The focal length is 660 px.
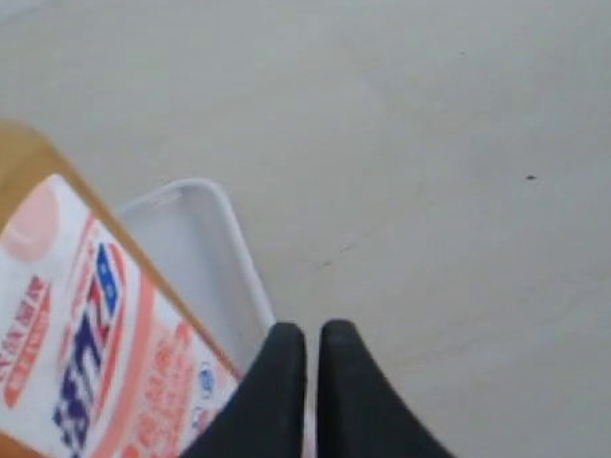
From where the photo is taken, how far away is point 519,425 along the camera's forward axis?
11.20 inches

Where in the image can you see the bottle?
(12,342)

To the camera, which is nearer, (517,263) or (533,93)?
(517,263)

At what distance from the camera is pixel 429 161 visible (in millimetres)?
384

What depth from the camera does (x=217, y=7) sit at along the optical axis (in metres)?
0.544

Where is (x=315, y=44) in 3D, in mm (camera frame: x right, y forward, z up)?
(7, 478, 135)

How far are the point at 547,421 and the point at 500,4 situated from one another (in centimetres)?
29.1

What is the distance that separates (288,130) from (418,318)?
16.5cm

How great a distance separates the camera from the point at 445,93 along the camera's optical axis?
1.357ft

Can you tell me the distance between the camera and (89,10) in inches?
23.50

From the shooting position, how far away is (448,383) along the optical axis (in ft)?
0.996

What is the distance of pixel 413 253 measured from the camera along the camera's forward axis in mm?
349

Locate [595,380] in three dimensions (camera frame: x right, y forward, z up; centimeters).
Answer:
(12.4, 28.6, -6.5)

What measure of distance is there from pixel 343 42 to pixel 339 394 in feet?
1.353

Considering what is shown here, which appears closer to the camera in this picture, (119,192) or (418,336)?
(418,336)

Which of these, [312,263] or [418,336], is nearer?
[418,336]

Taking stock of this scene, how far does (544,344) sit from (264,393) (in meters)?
0.241

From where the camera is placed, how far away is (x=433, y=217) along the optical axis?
0.360 metres
